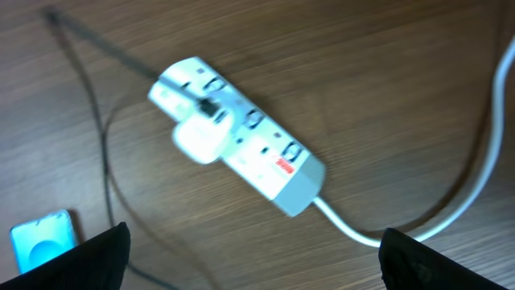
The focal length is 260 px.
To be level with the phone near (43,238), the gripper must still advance 0.143 m.
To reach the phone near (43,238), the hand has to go left.
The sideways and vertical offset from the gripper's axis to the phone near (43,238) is 0.234 m left and 0.142 m down.
